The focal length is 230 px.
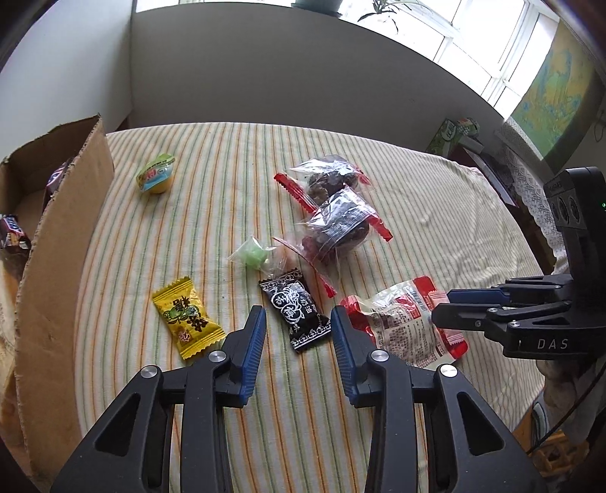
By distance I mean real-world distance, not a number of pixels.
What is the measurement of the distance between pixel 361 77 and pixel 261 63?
302 mm

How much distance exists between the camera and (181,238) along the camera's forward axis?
0.15 m

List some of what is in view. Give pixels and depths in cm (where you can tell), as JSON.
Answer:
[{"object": "green carton", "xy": [455, 133], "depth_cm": 66.5}, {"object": "yellow candy", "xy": [188, 316], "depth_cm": 11.3}, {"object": "jelly cup", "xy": [156, 178], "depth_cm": 14.9}, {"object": "black candy packet", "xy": [298, 314], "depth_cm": 13.0}, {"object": "green wrapped sweet", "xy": [252, 255], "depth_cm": 14.2}, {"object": "chocolate bar", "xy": [12, 231]}]

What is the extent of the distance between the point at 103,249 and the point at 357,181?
0.699 feet

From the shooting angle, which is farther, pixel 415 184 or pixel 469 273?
pixel 415 184

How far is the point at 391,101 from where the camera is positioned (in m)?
0.63

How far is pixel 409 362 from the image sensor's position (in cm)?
12.6

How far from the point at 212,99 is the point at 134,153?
19.29 inches

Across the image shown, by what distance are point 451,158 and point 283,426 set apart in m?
0.98

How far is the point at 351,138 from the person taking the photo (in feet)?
0.93

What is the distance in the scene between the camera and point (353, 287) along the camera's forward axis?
0.524ft

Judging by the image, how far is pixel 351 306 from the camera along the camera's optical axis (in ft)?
0.45

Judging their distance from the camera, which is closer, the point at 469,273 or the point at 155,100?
the point at 469,273

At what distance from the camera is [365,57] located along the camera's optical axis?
0.48 metres

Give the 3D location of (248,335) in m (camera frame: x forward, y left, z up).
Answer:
(0.093, 0.021, -0.035)

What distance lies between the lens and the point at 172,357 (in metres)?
0.10

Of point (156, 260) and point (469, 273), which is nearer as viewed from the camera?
point (156, 260)

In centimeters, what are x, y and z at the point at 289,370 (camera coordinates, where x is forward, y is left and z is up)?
(11.8, 0.5, -6.5)
